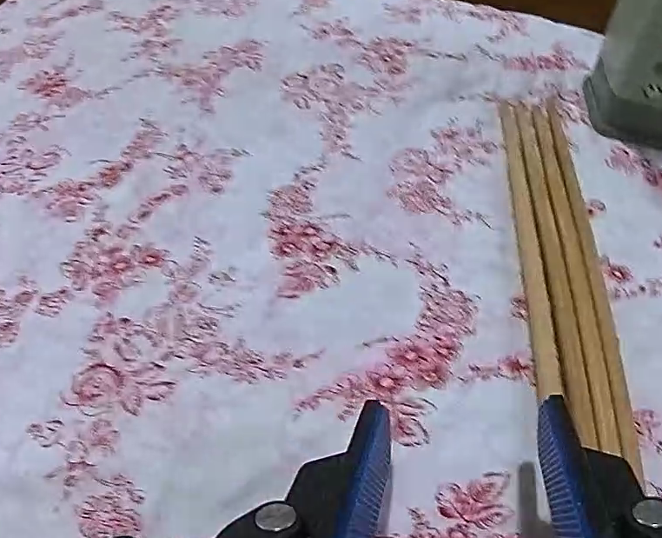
Tell me how far into the scene the spot at pixel <92, 429> sits, measured from the camera. Give it in cm. Answer: 14 centimeters.
Compute the norm of the vector from the spot at pixel <415, 136> to the spot at pixel <628, 350>. Give it in cm. Answer: 13 centimeters.
What's the z-distance of the spot at pixel <452, 336> from the camera? Give it in cm. Answer: 16 centimeters.
Pick the nearer of the spot at pixel <415, 136> and the spot at pixel <628, 350>. Answer: The spot at pixel <628, 350>.
Who's farther from the camera here, the spot at pixel <604, 308> or the spot at pixel <522, 508>? Answer: The spot at pixel <604, 308>.
Depth to the spot at pixel <519, 421>, please. Give it in cm. Answer: 14 centimeters.
Taking depth into account, what's the distance between the spot at pixel <604, 308> and the spot at pixel <92, 429>? Give it in cm. Answer: 17 centimeters.
